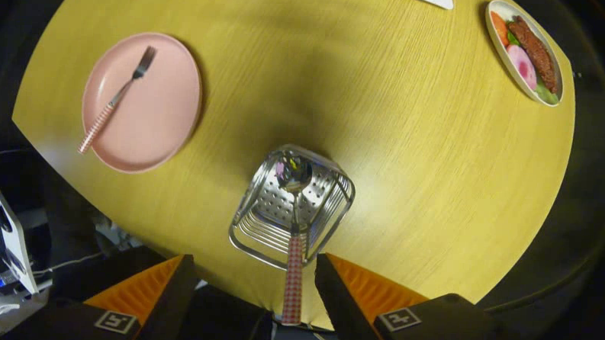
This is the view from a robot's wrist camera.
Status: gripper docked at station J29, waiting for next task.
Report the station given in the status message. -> Station J29.
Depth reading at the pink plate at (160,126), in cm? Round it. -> 27
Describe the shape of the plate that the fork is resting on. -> The plate is round.
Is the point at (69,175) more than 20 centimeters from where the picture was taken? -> yes
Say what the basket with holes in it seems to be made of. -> Shiny metal, perhaps stainless steel.
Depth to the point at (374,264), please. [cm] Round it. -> 29
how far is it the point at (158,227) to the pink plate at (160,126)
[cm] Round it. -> 16
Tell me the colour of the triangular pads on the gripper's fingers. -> The triangular pads are orange.
